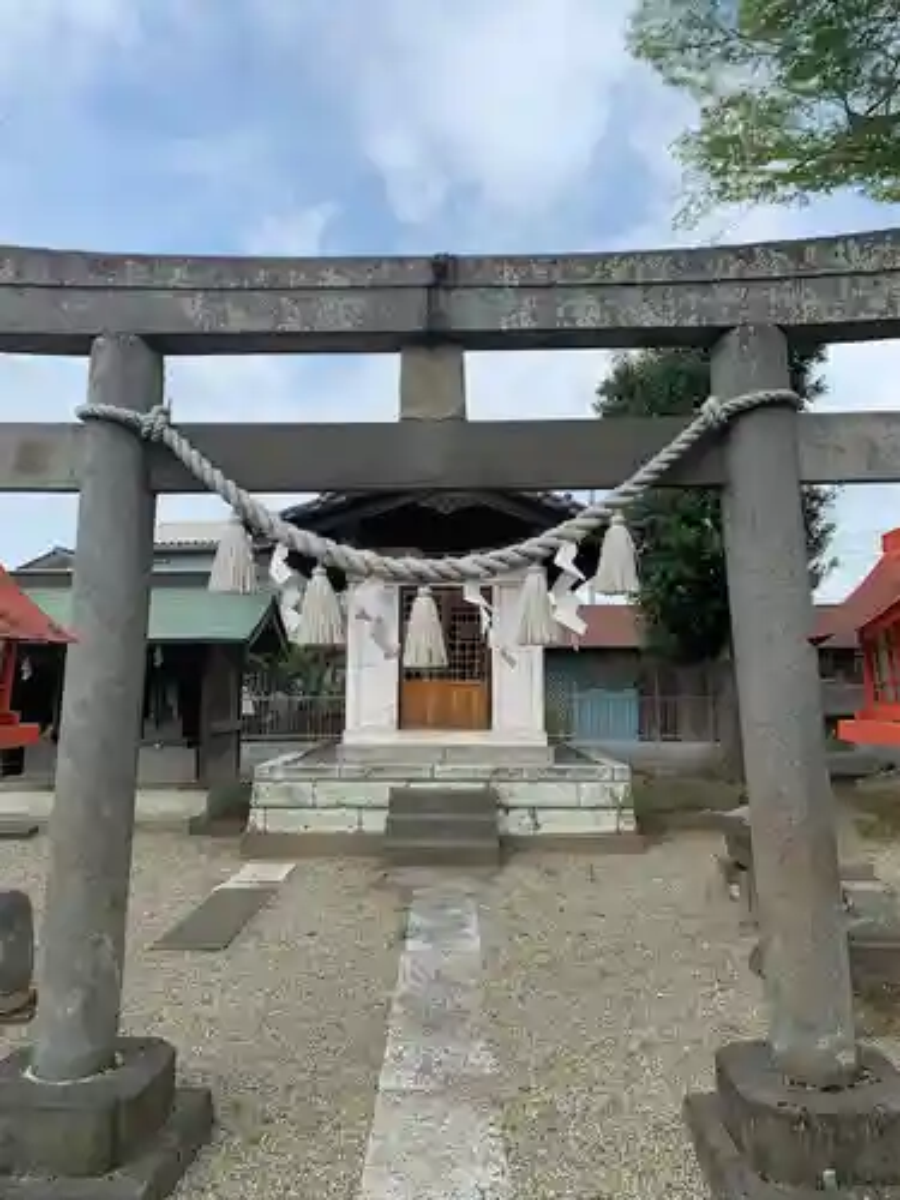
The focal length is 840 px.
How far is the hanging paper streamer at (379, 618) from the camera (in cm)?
410.2
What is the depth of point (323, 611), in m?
3.396
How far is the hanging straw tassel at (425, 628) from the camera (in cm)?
362.3
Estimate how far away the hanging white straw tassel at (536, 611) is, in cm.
343.4
